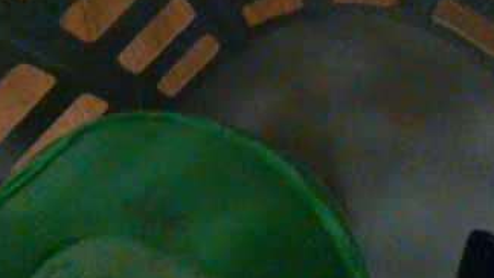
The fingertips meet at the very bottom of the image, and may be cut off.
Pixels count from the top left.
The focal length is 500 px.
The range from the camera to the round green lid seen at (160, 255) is 3 inches.
